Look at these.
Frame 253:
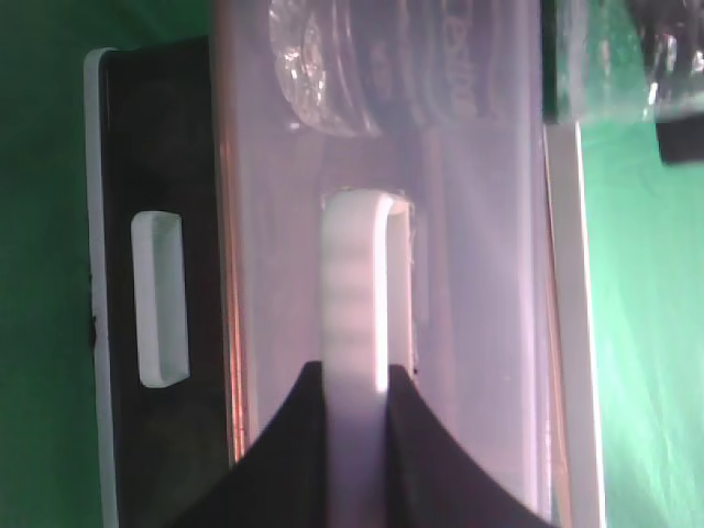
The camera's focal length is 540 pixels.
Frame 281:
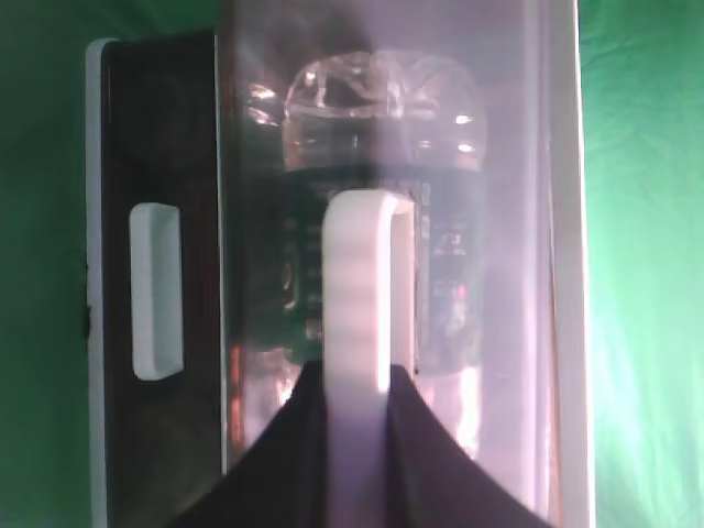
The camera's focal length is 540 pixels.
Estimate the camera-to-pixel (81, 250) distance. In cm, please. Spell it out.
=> thirty-five centimetres
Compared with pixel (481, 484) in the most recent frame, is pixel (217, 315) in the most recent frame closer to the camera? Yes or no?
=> no
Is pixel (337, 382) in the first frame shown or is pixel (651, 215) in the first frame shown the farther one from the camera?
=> pixel (651, 215) in the first frame shown
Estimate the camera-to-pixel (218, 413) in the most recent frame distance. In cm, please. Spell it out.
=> thirty-two centimetres
